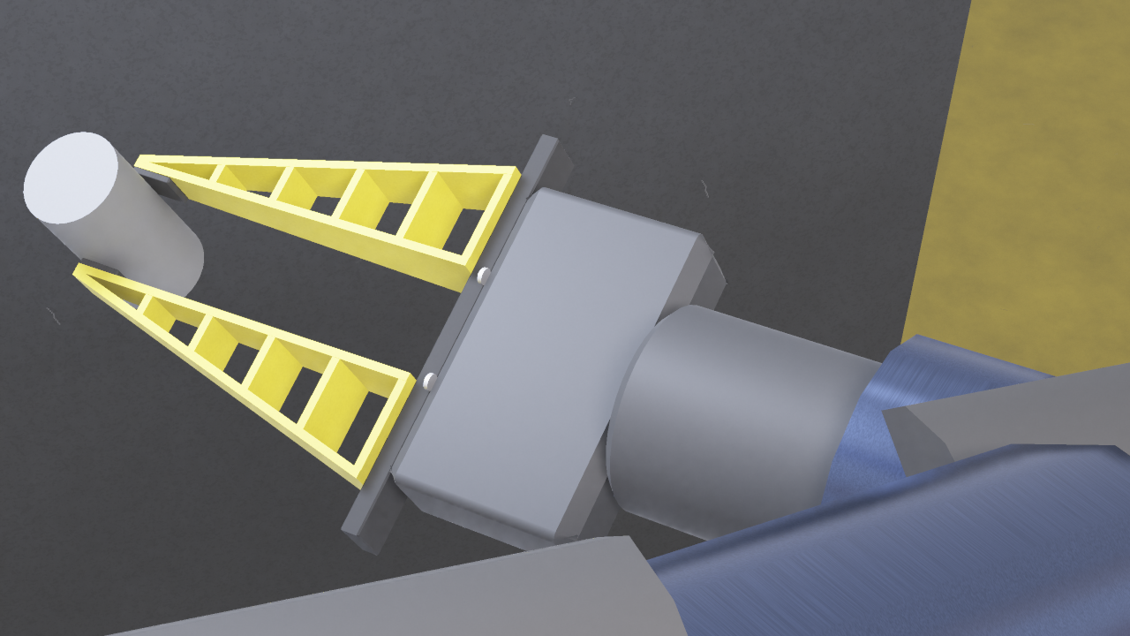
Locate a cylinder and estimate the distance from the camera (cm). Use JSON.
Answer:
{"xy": [111, 214], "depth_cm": 67.9}

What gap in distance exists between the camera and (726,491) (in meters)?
0.585

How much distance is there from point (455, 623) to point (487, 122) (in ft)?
2.565

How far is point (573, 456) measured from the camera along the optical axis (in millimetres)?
610

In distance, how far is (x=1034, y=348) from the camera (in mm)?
2266

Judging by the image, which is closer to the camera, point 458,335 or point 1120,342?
point 458,335

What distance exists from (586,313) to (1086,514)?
17.9 cm

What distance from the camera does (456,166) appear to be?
26.11 inches

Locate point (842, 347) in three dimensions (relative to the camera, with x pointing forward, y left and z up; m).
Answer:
(1.319, -0.158, -0.017)

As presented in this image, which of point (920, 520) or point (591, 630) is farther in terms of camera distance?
point (920, 520)

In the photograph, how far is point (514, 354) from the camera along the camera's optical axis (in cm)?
62.9

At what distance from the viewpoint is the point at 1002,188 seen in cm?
242.8

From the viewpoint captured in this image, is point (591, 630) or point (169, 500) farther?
point (169, 500)

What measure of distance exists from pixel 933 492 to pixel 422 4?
61.2 cm

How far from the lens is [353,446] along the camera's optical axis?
1.245m

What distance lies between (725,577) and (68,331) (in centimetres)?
75.6

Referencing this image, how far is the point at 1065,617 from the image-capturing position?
46.2cm

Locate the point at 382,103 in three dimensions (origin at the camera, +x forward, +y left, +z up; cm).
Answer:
(108.1, 8.5, 10.0)
